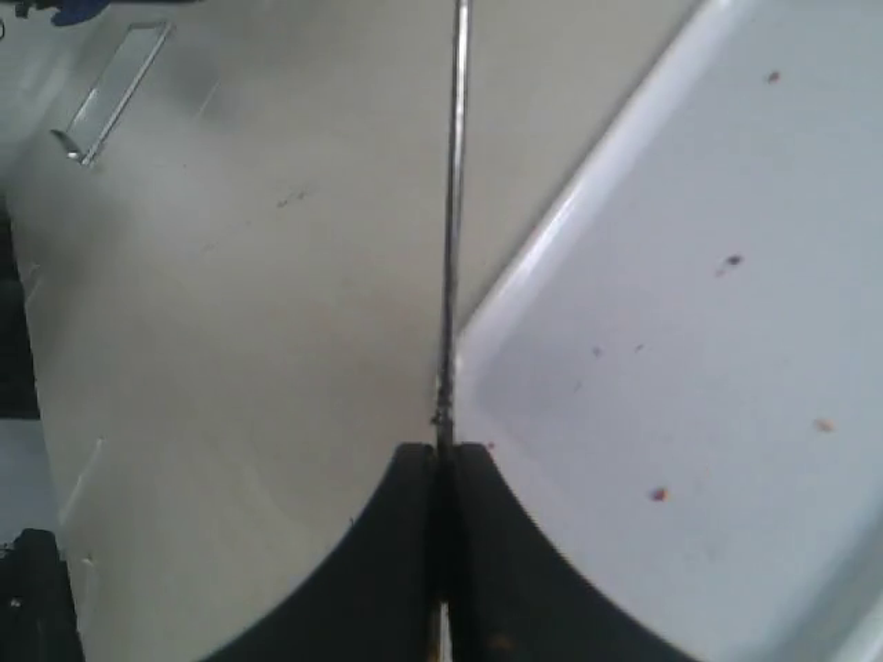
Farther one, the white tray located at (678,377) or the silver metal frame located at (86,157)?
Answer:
the silver metal frame
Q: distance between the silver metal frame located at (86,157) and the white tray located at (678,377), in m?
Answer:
1.159 meters
